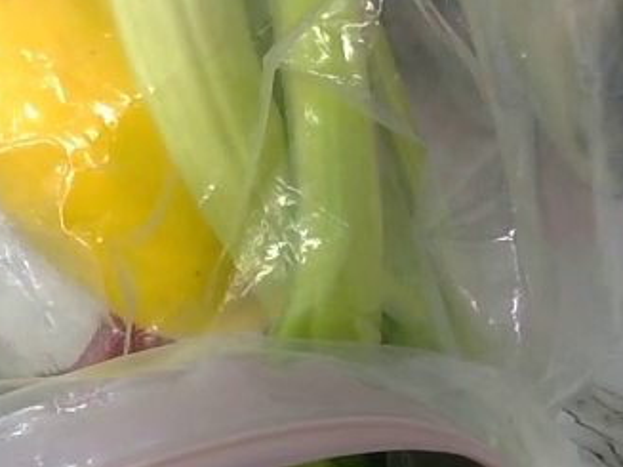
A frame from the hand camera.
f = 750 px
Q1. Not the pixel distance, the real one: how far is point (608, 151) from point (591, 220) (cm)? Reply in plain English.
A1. ~1.5cm

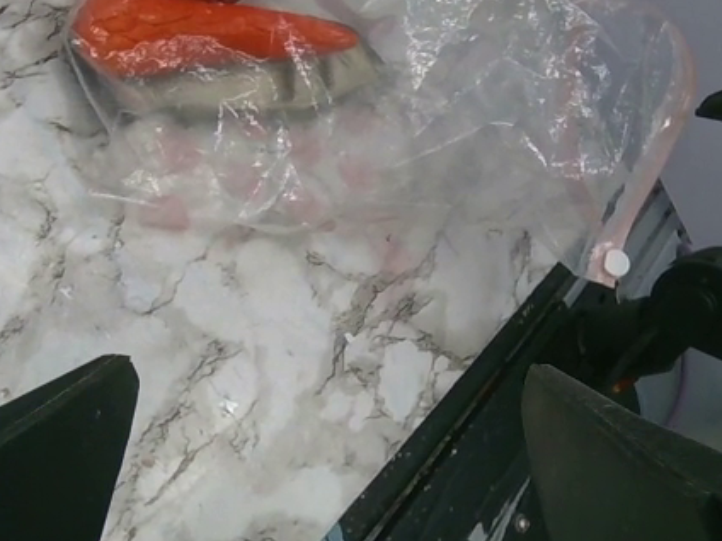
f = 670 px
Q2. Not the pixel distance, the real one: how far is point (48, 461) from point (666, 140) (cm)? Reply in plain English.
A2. ~35.0cm

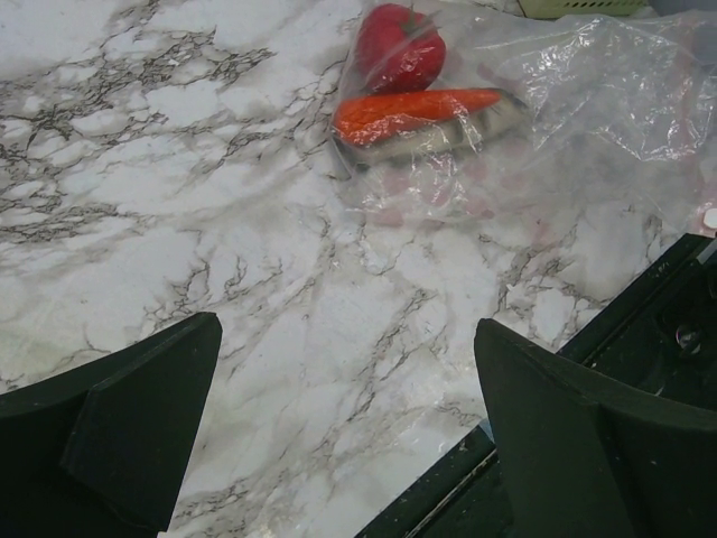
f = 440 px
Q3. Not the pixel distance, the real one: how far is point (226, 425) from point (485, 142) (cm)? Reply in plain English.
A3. ~35.9cm

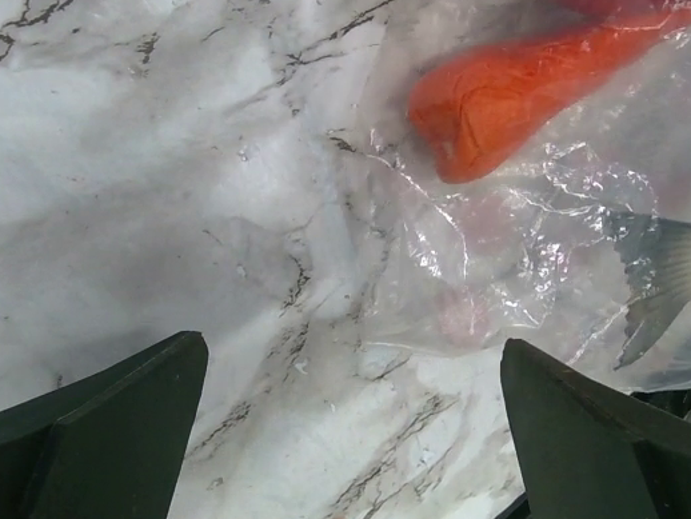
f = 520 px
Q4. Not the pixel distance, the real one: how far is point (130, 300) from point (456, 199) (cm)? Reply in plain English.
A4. ~12.2cm

